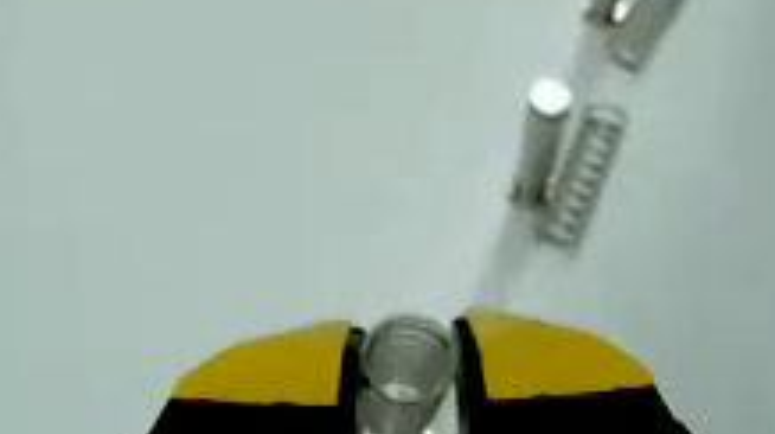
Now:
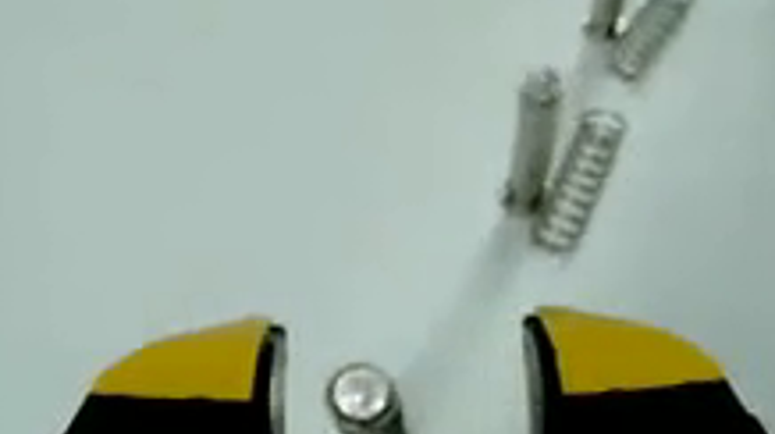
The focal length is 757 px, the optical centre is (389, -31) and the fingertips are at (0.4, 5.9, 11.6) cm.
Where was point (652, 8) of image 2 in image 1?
out of view
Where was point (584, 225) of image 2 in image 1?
[586, 218]
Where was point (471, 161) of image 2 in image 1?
[475, 155]
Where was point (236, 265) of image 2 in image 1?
[250, 267]
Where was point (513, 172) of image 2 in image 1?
[520, 170]
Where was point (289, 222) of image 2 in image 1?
[300, 221]
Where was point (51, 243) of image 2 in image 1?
[65, 252]
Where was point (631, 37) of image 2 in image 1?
[629, 23]
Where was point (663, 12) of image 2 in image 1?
out of view
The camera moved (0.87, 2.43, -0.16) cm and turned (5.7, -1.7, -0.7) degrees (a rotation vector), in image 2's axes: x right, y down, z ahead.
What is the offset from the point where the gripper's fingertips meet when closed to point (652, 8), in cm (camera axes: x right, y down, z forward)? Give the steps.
Same point in image 1: out of view, so can't triangulate
Depth: about 28.6 cm
Right of the camera: about 10.4 cm
Down from the camera: about 1.6 cm
From the fingertips = (right, down, depth) - fingertips = (10.4, 1.6, 28.6) - (0.4, 5.9, 11.6) = (10.0, -4.3, 17.0) cm
Between the fingers? no
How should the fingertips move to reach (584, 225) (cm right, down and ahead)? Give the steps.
Same point in image 1: (586, 218)
Lens distortion: large, but it mostly cancels out here
With the camera's turn undone = (586, 218) rotated by (-5.7, 1.7, 0.7) degrees = (615, 310)
Disparity in y = 310 - 225 = 85 px
Pixels from centre = 310 - (-31) = 341 px
Depth = (focal length * move down - pixels from centre * move ahead) / disparity = (757 * 2.43 - 341 * (-0.16)) / 85 = (1839.51 - (-54.56)) / 85 = 1894.07 / 85 = 22.3 cm
Right of the camera: about 6.1 cm
Down from the camera: about 8.0 cm
From the fingertips = (right, down, depth) - fingertips = (6.1, 8.0, 22.3) - (0.4, 5.9, 11.6) = (5.7, 2.1, 10.7) cm
Between the fingers? no
